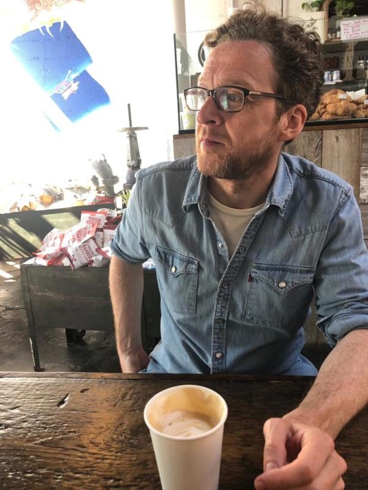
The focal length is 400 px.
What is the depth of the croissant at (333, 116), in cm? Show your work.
Edges: (321, 117), (349, 117)
Real span ≈ 20.1 cm
Apparent span = 349 - 321 = 28 px
Depth = focal length × real span / apparent span = 400 × 20.1 / 28 = 287.1 cm
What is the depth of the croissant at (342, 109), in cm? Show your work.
Edges: (325, 108), (356, 109)
Real span ≈ 21.8 cm
Apparent span = √((356 - 325)² + (109 - 108)²) = 31 px
Depth = focal length × real span / apparent span = 400 × 21.8 / 31 = 281.3 cm
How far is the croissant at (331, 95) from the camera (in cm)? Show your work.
Edges: (321, 99), (345, 92)
Real span ≈ 18.9 cm
Apparent span = √((345 - 321)² + (99 - 92)²) = 25 px
Depth = focal length × real span / apparent span = 400 × 18.9 / 25 = 302.4 cm
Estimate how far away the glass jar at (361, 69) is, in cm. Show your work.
Edges: (361, 58), (361, 79)
Real span ≈ 15.8 cm
Apparent span = 79 - 58 = 21 px
Depth = focal length × real span / apparent span = 400 × 15.8 / 21 = 301.0 cm
